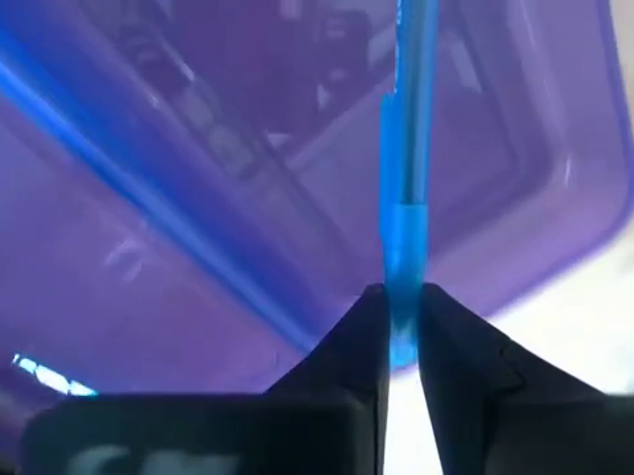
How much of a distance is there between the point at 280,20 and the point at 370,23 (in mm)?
31

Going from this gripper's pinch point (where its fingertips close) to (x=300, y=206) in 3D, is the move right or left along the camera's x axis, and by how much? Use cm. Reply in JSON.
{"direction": "left", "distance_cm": 2.7}

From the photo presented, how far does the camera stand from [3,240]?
165 mm

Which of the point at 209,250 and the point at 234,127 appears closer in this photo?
the point at 234,127

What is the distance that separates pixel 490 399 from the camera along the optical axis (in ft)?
0.191

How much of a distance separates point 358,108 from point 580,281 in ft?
0.564

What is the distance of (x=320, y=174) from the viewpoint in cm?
17.3

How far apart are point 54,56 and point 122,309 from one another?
100mm

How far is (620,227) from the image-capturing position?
0.721 ft

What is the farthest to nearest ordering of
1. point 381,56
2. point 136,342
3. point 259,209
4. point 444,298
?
point 136,342
point 259,209
point 381,56
point 444,298

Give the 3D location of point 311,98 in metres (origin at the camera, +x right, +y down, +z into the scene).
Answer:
(-0.002, -0.050, 0.156)

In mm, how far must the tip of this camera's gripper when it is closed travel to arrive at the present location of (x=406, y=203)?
30

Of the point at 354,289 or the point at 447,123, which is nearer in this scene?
the point at 447,123

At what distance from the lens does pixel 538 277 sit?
227 millimetres

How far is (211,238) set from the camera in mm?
180

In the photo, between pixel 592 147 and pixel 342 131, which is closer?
pixel 342 131

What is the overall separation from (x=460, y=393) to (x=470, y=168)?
0.441ft

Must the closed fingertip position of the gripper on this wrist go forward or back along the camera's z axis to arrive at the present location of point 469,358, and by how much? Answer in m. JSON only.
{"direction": "back", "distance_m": 0.041}

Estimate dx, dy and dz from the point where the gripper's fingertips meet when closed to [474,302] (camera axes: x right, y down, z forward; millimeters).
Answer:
(66, 17, 121)

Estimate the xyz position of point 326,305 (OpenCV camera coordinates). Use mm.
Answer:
(5, 33, 209)

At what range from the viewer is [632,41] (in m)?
0.166

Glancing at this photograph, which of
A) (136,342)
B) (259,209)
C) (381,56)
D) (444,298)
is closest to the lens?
(444,298)

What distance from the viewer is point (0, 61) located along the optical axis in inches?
5.36

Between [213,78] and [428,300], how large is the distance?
0.105 metres

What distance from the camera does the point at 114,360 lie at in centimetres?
20.2

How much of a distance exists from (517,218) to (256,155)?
129 millimetres

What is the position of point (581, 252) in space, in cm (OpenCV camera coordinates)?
(14.6, 0.8, 22.4)
